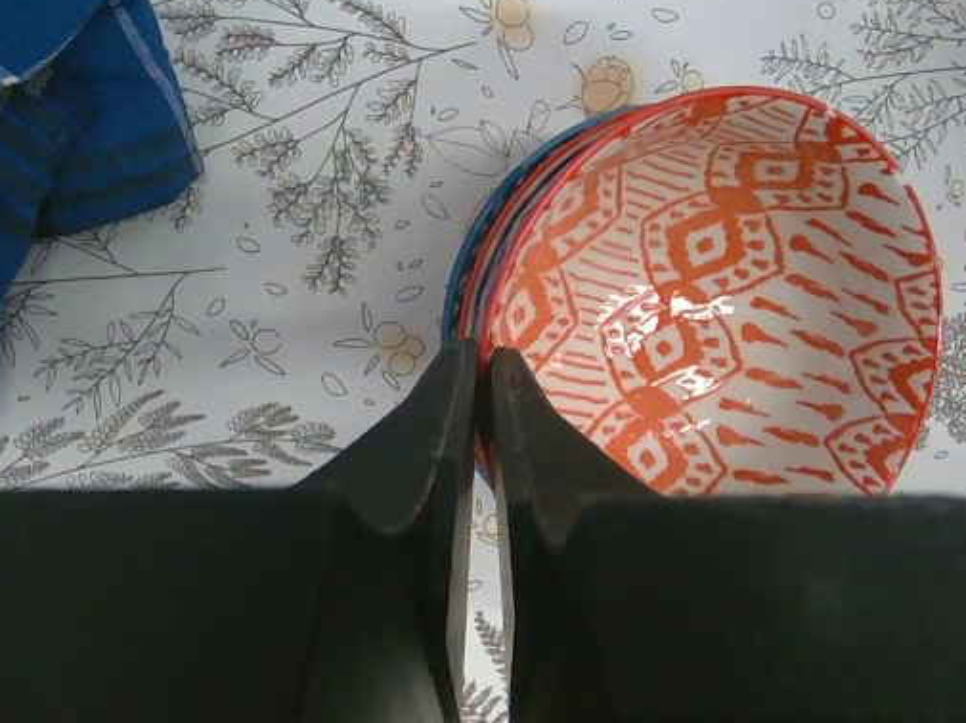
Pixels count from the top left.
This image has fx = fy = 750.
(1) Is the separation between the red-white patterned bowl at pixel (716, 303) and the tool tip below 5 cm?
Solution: No.
